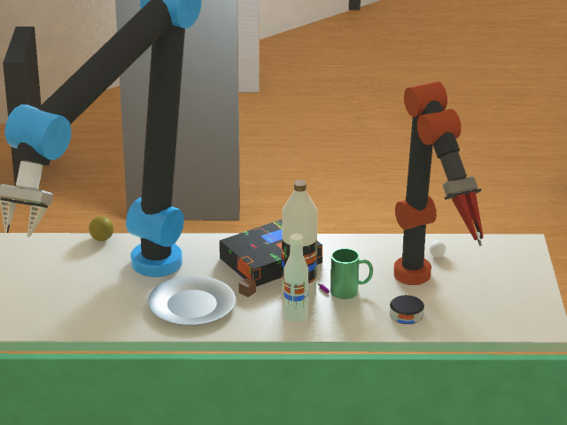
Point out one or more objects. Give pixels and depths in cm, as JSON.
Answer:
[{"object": "can", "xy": [407, 309], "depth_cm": 384.3}, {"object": "plate", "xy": [191, 300], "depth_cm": 392.7}]

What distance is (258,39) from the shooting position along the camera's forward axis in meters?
6.262

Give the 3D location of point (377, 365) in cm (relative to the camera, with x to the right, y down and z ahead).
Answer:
(20.7, 33.5, 342.0)

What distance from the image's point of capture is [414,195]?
152.72 inches

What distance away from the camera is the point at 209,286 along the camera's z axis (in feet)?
13.030

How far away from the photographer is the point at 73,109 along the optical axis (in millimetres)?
3568

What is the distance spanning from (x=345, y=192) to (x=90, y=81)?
2.209 metres

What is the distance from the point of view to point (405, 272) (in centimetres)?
398.7

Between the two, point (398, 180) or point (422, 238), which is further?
point (398, 180)

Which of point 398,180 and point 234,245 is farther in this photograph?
point 398,180

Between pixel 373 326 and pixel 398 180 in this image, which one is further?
pixel 398 180

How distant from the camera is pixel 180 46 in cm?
381.3

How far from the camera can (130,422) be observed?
3.500m

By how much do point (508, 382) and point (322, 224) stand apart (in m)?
2.111

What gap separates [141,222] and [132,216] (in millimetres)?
31

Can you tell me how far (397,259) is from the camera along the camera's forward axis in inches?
159.02

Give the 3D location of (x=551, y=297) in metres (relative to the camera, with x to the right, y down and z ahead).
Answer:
(0.678, 0.216, 3.952)

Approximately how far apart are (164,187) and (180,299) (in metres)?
0.287
